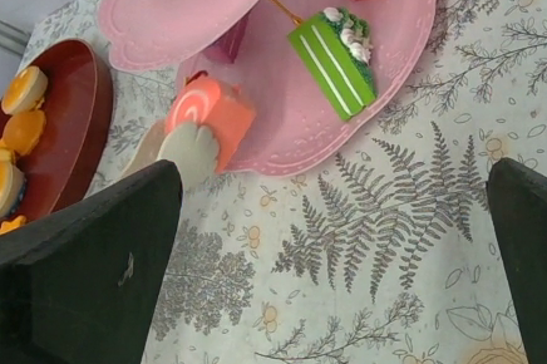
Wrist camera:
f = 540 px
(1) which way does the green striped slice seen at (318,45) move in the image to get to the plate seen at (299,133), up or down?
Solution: down
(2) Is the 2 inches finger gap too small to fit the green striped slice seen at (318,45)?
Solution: no
